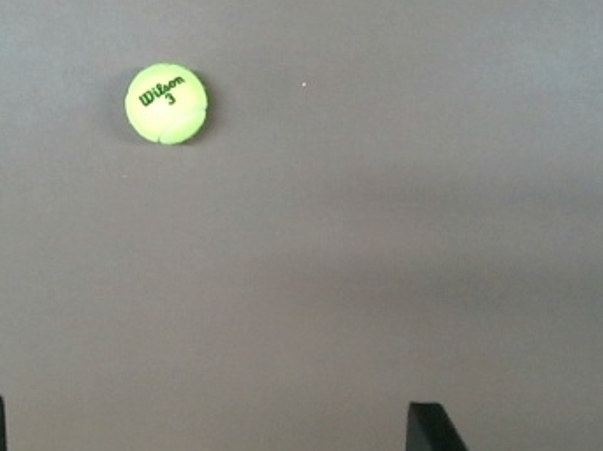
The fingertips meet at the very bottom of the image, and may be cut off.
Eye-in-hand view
Along the gripper's pointing direction, would the ball at column 167, row 100 lie beyond a 21 centimetres advance? Answer: Yes.
Camera view: the ball at column 167, row 100 left or right of the gripper? Answer: left
